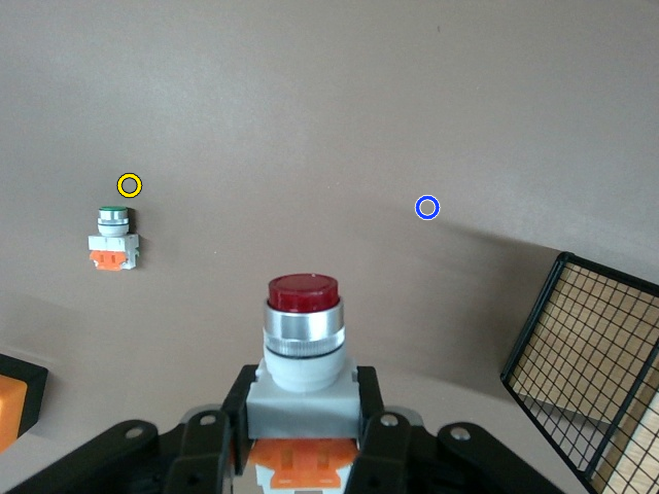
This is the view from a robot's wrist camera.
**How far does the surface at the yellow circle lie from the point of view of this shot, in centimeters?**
Somewhere near 41.1 cm.

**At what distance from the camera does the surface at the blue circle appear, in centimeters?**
40.9 cm.

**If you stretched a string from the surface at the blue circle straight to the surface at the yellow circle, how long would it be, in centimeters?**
Straight line: 30.8 cm.

